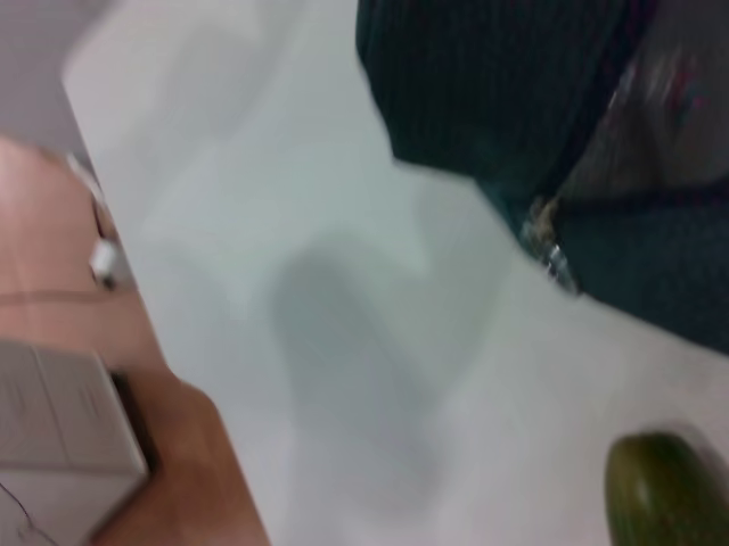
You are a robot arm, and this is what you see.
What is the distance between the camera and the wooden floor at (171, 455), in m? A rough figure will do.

1.56

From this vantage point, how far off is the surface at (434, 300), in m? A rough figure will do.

0.38

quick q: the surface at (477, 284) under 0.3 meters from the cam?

No

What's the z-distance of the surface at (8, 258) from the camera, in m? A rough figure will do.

2.12

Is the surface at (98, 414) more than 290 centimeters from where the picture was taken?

No

